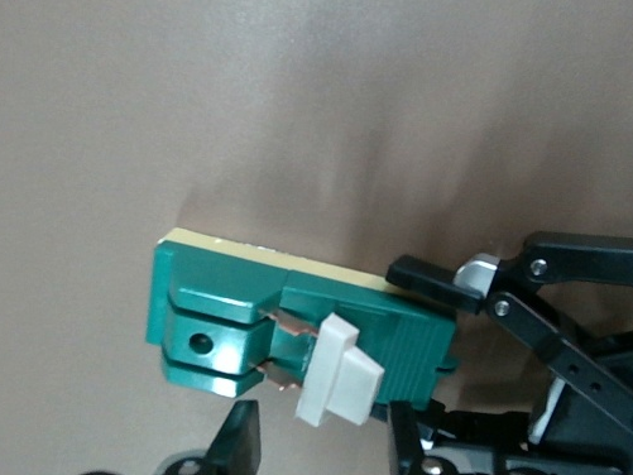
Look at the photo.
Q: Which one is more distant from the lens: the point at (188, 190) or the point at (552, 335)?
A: The point at (188, 190) sits farther back.
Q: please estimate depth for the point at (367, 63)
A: Maybe 18 centimetres.
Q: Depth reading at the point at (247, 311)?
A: 17 centimetres or so.
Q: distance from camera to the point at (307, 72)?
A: The camera is 18 centimetres from the point at (307, 72).
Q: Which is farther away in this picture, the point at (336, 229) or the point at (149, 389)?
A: the point at (149, 389)
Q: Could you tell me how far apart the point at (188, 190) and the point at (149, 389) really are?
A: roughly 10 centimetres
